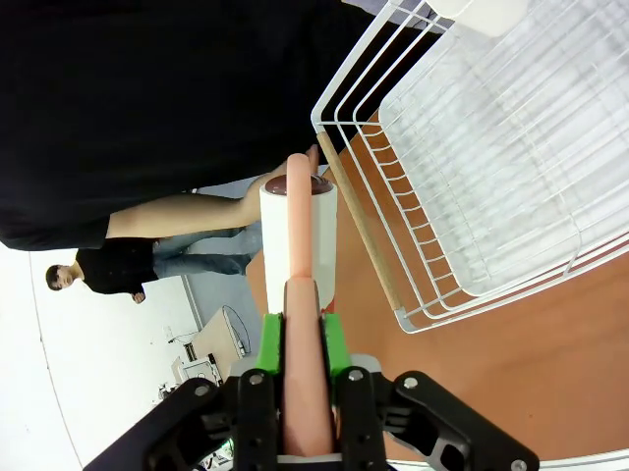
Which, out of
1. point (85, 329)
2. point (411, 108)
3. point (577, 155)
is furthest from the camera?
point (85, 329)

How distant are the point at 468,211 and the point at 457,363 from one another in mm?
231

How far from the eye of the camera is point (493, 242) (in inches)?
16.38

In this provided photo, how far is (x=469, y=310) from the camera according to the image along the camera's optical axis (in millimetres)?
463

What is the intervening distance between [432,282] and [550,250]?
0.17 m

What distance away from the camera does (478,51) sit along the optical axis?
1.206 ft

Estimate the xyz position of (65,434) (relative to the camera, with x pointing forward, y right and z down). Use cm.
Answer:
(282.2, -277.4, 212.9)

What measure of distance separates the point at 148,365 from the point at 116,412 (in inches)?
29.12

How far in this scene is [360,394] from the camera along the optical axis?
101 mm

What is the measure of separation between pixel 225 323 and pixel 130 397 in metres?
2.72

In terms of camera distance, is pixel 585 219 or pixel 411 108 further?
pixel 411 108

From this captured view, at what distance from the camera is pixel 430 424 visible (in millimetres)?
94

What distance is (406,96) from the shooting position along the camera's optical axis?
478 mm

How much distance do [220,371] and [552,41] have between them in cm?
236.0

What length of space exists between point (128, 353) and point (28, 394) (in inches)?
55.41

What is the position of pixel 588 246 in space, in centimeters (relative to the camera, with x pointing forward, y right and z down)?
(30.8, 29.7, 0.5)

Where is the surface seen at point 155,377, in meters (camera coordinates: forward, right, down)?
(3.805, -1.934, 1.634)

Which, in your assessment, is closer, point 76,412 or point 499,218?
point 499,218

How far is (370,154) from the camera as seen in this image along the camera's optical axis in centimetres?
57.8

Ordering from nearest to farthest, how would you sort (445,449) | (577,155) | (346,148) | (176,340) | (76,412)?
(445,449) < (577,155) < (346,148) < (76,412) < (176,340)

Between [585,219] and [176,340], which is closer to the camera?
[585,219]

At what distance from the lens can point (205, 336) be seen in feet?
7.39

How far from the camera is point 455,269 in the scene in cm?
47.5
